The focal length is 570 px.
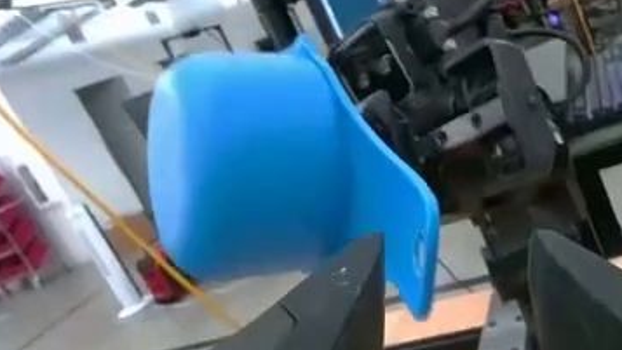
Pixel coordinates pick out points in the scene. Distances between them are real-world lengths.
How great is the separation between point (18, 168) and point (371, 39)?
576.1 cm

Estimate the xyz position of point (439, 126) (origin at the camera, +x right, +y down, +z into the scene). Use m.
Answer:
(0.061, -0.023, 0.260)

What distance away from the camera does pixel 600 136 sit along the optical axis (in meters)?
0.789

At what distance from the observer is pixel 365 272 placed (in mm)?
86

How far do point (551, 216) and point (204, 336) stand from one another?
314.9 cm

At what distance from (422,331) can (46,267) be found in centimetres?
553.4

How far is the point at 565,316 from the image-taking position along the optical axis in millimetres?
82

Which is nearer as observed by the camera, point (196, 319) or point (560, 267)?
point (560, 267)

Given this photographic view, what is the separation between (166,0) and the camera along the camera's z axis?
16.639 feet

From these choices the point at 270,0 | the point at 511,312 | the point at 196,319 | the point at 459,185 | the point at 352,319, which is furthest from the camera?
the point at 196,319

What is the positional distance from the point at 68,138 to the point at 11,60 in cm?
76.0

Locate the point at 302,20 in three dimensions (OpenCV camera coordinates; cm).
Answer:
(-1.2, -28.1, 103.3)

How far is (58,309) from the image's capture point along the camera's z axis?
4877 mm

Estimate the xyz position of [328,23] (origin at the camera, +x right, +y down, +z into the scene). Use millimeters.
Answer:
(29, -233, 873)

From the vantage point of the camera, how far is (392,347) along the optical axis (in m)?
0.658

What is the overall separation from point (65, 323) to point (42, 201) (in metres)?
1.281

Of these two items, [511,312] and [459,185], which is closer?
[459,185]

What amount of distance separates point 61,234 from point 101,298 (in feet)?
3.010

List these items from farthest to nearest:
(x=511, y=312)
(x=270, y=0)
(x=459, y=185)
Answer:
(x=270, y=0) > (x=511, y=312) > (x=459, y=185)

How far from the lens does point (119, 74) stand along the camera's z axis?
514.2cm

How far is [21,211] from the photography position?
5.469 m

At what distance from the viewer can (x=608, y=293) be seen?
7.2 centimetres

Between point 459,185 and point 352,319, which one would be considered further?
point 459,185
